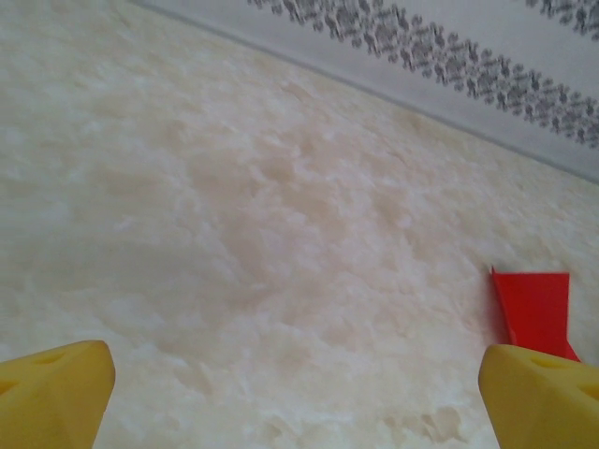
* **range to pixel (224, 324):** 280 millimeters.
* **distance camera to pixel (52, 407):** 73 millimeters.
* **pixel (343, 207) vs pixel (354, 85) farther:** Pixel (354, 85).
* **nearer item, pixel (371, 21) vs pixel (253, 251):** Pixel (253, 251).
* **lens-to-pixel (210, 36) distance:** 470 millimeters.
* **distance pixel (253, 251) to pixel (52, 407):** 252 millimeters.
